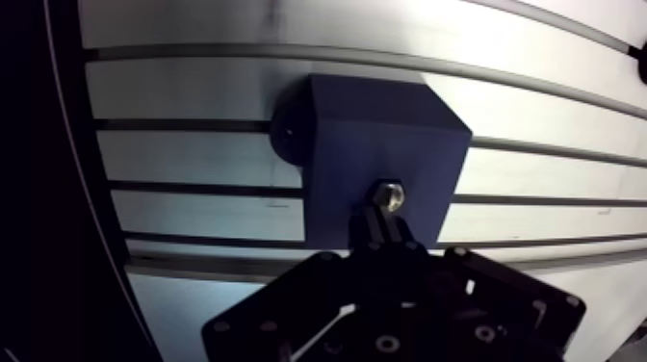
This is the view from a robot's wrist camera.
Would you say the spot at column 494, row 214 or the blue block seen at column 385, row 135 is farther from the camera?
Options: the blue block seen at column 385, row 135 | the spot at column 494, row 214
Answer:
the spot at column 494, row 214
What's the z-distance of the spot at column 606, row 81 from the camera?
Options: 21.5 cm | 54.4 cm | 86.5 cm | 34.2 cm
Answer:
21.5 cm
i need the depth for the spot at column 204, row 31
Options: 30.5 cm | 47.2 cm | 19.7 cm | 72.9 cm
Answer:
19.7 cm
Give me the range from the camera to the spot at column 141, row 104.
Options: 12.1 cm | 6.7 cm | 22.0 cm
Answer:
22.0 cm
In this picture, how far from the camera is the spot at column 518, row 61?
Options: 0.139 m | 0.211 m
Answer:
0.211 m
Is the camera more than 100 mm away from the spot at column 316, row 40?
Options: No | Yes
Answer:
Yes
